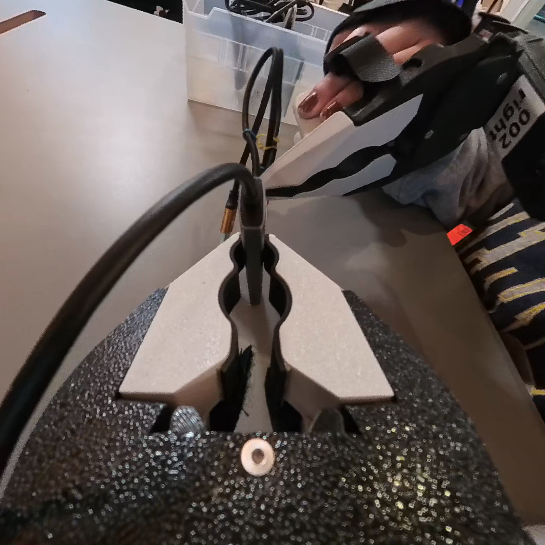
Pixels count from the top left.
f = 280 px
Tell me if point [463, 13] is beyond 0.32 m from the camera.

no

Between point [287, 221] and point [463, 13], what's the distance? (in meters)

0.174 m

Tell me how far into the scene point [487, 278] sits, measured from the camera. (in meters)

0.287 m

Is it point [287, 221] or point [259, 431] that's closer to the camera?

point [259, 431]

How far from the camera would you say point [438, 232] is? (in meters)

0.334 m

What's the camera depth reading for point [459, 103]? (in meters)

0.164 m

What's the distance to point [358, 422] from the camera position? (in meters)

0.061 m

